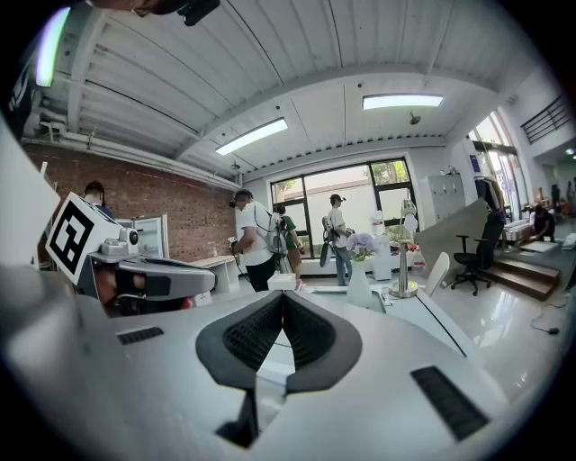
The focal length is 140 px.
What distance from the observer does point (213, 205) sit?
122.09 inches

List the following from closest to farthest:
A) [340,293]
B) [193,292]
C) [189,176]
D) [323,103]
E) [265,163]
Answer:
1. [193,292]
2. [340,293]
3. [323,103]
4. [189,176]
5. [265,163]

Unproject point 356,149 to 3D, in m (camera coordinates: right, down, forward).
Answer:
(1.514, -1.685, 2.552)

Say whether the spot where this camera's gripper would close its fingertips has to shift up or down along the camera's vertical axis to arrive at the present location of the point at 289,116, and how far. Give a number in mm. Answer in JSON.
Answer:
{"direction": "up", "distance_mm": 1755}

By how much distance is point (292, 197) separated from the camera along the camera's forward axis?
3.487m

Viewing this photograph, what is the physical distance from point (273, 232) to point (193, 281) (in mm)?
1129

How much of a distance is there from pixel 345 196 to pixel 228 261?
3009 millimetres

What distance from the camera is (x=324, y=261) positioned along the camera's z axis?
7.171 feet

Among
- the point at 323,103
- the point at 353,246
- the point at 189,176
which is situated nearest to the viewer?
the point at 353,246

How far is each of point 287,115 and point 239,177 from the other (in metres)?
2.256

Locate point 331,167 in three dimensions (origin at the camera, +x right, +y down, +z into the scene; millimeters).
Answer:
(1085, -1453, 3101)

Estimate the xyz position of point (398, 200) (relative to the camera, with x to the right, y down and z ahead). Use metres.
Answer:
(2.577, -0.622, 2.626)

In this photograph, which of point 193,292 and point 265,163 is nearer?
point 193,292

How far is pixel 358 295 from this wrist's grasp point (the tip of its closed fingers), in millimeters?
514

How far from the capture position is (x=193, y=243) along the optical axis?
2.506 m

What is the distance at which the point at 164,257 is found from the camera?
47.74 inches

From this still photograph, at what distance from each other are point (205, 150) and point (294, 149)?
184.4 centimetres

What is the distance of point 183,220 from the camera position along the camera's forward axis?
2.326m

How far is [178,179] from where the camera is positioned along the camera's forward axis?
7.370ft

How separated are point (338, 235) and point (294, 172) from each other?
1.995 m

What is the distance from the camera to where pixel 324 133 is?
2.231 metres

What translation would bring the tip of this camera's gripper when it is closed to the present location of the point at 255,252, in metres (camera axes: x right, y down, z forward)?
(-0.280, 0.174, 1.074)

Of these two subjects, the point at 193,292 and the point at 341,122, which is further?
the point at 341,122

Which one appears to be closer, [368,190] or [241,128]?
[241,128]

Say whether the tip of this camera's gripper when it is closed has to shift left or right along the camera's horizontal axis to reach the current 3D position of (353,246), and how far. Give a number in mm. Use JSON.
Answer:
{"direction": "right", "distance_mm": 243}

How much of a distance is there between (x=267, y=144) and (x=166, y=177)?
2.074 m

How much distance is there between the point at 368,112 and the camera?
1.621 metres
